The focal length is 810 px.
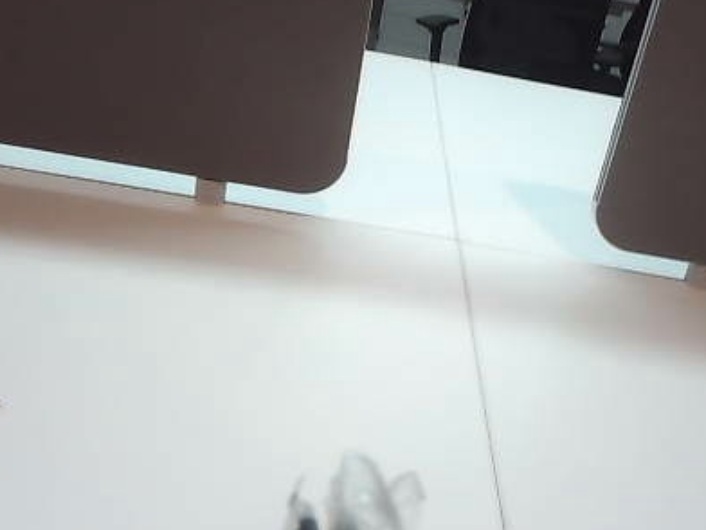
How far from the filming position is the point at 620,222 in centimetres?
61.8

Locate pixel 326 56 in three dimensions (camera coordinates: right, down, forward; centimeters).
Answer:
(-1.8, -14.6, 56.9)

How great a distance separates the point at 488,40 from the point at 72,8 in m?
2.404

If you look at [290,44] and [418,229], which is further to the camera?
[418,229]

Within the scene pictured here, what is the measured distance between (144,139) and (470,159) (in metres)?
0.376

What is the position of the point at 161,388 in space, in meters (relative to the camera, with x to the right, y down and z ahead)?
(-0.096, 0.062, 0.423)

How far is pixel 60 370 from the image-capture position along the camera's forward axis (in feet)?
1.396

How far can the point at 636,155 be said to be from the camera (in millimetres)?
594

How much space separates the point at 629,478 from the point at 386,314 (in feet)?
0.592

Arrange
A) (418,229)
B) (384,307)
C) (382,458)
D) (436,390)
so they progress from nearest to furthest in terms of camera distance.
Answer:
1. (382,458)
2. (436,390)
3. (384,307)
4. (418,229)

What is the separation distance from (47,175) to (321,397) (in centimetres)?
33.1

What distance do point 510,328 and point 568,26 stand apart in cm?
237.9

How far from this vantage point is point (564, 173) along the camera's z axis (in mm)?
864

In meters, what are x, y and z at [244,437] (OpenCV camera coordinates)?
(-0.051, 0.082, 0.398)

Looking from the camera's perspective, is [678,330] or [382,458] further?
[678,330]

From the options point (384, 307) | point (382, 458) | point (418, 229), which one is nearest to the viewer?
point (382, 458)

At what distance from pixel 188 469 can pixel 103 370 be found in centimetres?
8.7

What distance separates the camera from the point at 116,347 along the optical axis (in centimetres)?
45.1

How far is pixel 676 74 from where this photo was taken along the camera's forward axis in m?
0.565

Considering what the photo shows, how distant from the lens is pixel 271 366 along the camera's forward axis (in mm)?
456

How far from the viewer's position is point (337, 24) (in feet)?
1.831

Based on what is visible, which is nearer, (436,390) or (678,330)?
(436,390)

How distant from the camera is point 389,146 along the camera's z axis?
85.0 cm
